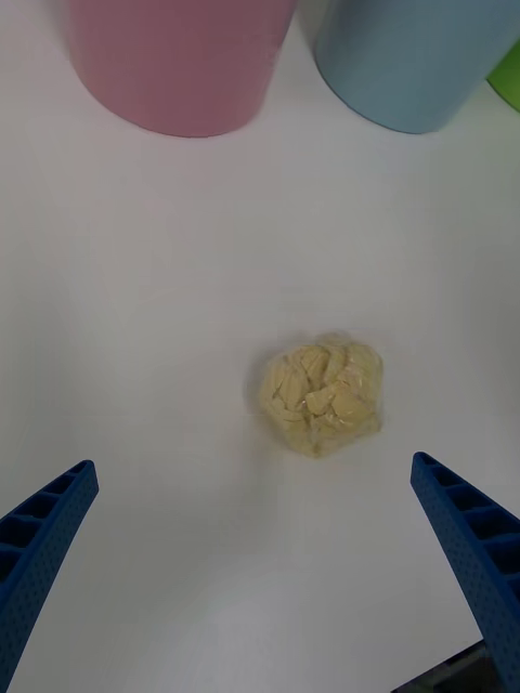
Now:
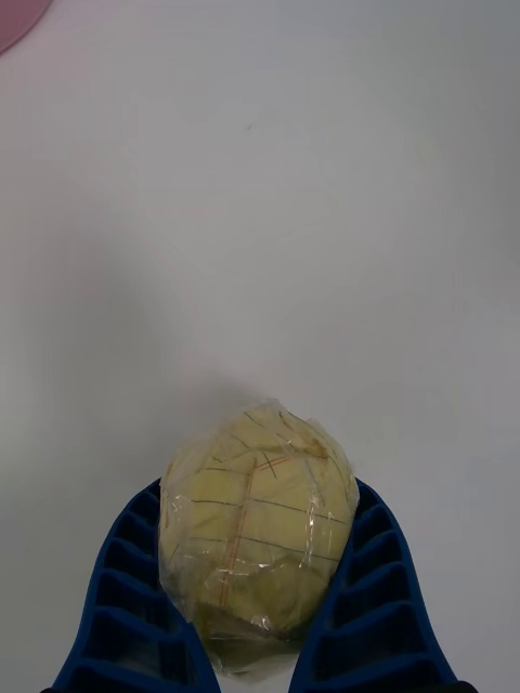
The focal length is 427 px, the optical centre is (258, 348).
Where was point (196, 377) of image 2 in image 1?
[284, 330]
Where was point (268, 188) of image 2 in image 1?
[343, 249]
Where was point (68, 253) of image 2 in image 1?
[231, 245]
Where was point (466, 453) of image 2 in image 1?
[420, 418]
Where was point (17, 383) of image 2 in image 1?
[189, 300]
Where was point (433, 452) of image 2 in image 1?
[402, 412]
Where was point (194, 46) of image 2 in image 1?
[320, 165]
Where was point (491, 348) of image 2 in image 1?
[445, 370]
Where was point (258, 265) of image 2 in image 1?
[330, 285]
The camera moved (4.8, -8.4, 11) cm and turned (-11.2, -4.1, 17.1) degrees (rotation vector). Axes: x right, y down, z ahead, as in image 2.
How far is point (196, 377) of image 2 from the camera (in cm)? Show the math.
Same point in image 1: (284, 330)
Lens distortion: small
Corrected for the turn = (284, 330) rotated by (11.2, 4.1, -17.1) degrees = (296, 234)
Shift in y = 234 - 377 = -143 px
Pixels from centre = 234 - 348 = -114 px
Depth = (focal length · move down - pixels from centre · move ahead) / shift = (427 · (-8.4) - (-114) · 11) / (-143) = (-3586.8 - (-1254)) / (-143) = -2332.8 / (-143) = 16.3 cm
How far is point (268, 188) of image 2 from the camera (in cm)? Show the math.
Same point in image 1: (343, 249)
Lens distortion: small
Corrected for the turn = (343, 249) rotated by (11.2, 4.1, -17.1) degrees = (333, 126)
Shift in x = 333 - 268 = 65 px
Pixels from centre = 333 - 258 = 75 px
Depth = (focal length · move right - pixels from centre · move ahead) / shift = (427 · 4.8 - 75 · 11) / 65 = (2049.6 - 825) / 65 = 1224.6 / 65 = 18.8 cm
